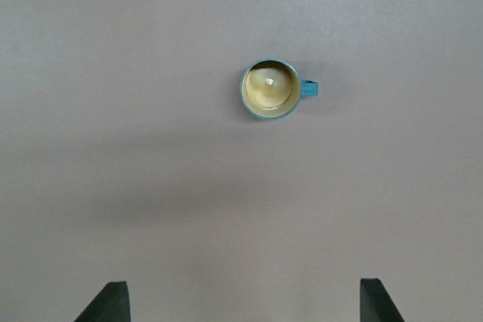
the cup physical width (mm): 92
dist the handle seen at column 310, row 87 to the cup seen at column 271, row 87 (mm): 59
